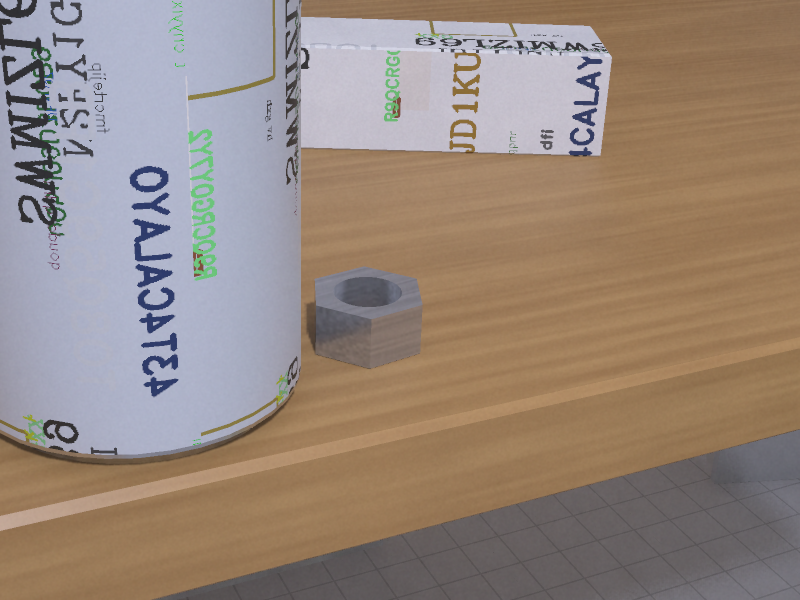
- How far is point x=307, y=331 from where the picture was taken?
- 30.4 cm
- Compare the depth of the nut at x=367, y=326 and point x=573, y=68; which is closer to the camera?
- The nut at x=367, y=326
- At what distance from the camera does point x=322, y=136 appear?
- 42.5 cm
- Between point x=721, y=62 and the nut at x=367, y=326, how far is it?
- 33.8 cm
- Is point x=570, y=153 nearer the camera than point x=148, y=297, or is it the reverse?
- Point x=148, y=297
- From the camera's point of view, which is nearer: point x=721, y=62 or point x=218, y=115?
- Point x=218, y=115
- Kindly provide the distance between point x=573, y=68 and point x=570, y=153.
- 3.1 cm
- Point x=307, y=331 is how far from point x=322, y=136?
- 13.8 cm
